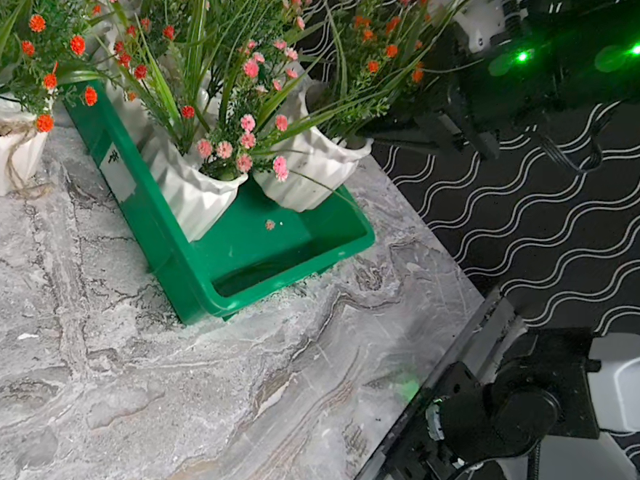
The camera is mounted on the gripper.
1. Looking at this photo, what's the depth of pixel (x=13, y=367)?
28.2 cm
2. Pixel (x=517, y=79) — depth?
43.6 cm
3. Of pixel (x=63, y=16) and pixel (x=263, y=470), which lies nearer to the camera?
pixel (x=63, y=16)
